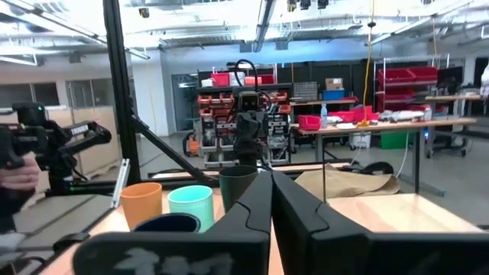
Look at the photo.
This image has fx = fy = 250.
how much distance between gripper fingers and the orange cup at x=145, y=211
41.9 cm.

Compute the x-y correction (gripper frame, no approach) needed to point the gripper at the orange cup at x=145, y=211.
19.8 cm left, 23.3 cm down.

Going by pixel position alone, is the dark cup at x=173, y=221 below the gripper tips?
Yes.

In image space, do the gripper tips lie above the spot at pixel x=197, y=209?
Yes.

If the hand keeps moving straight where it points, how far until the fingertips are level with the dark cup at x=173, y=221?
22.8 cm.

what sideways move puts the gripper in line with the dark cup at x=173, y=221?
12.6 cm left.

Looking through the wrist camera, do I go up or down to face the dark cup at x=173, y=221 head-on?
Down.

